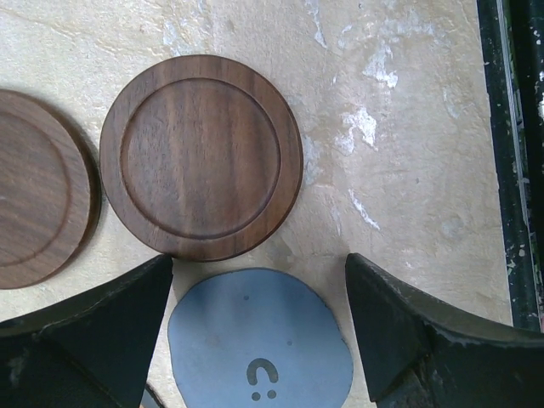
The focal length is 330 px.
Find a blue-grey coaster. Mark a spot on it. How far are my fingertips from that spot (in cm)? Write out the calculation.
Where the fingertips would meet: pixel (257, 262), depth ≈ 14.8 cm
Blue-grey coaster: pixel (256, 340), depth ≈ 15.5 cm
Ahead = object depth - fingertip depth = 15.5 - 14.8 = 0.7 cm
Right of the fingertips ≈ -0.1 cm
Down from the fingertips ≈ 3.8 cm
Total distance = sqrt(ahead^2 + right^2 + down^2) = sqrt(0.7^2 + (-0.1)^2 + 3.8^2) = 3.9 cm
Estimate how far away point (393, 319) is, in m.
0.09
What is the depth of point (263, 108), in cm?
14.2
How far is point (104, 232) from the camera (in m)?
0.15
